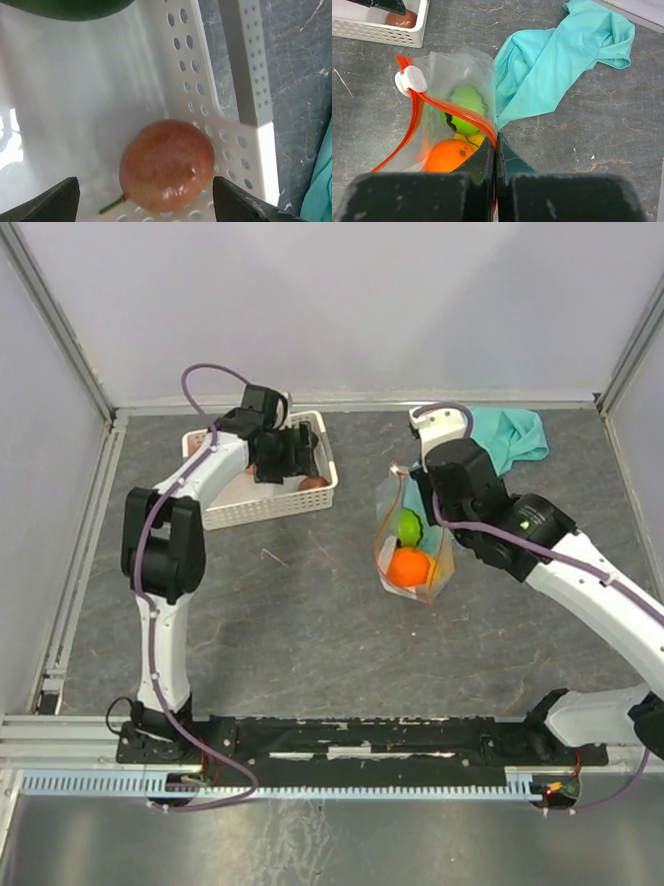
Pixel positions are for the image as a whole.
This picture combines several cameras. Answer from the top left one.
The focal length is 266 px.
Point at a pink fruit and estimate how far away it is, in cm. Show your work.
Pixel: (166, 166)
Opposite edges: (142, 207), (191, 124)
Size in pixels = √((191 - 142)² + (207 - 124)²) = 96 px
Real size ≈ 6.2 cm
Depth = focal length × real size / size in pixels = 266 × 6.2 / 96 = 17.2 cm
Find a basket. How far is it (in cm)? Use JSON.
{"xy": [63, 106], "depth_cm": 17.7}
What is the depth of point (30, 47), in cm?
16.0
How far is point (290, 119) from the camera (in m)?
0.253
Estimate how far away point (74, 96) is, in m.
0.177
